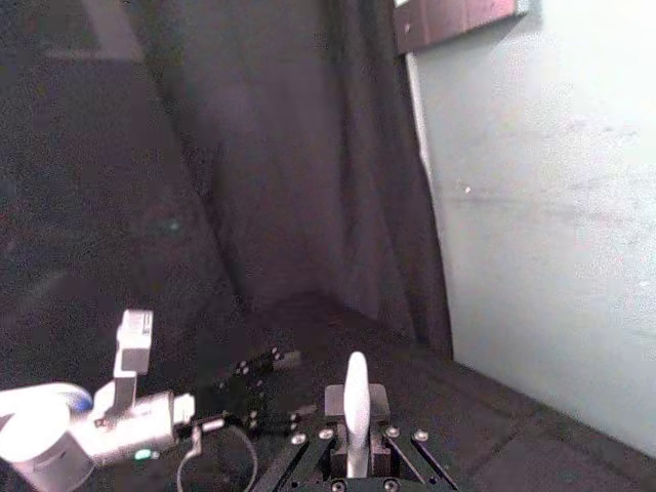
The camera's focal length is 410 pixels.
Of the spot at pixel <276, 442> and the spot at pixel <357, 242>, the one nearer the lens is the spot at pixel <276, 442>.
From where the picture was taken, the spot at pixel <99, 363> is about eighty-one centimetres away.
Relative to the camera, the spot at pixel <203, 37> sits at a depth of seventy-four centimetres.
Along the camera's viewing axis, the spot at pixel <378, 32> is eighty-two centimetres out.
